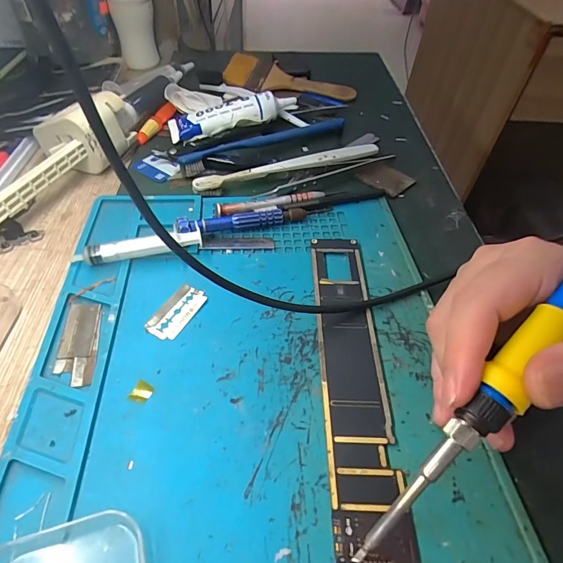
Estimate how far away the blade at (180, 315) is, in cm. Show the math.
Edges: (199, 289), (155, 336)
Actual span across the view ~ 4.2 cm
Span in the image = sqrt((199 - 155)**2 + (336 - 289)**2) = 64 px
Focal length ~ 380 px
Distance from the camera = focal length * actual span / span in the image = 380 * 4.2 / 64 = 24.9 cm
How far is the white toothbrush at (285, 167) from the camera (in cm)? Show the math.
Edges: (191, 186), (379, 148)
Actual span across the view ~ 17.6 cm
Span in the image = sqrt((379 - 191)**2 + (186 - 148)**2) = 192 px
Distance from the camera = focal length * actual span / span in the image = 380 * 17.6 / 192 = 34.8 cm
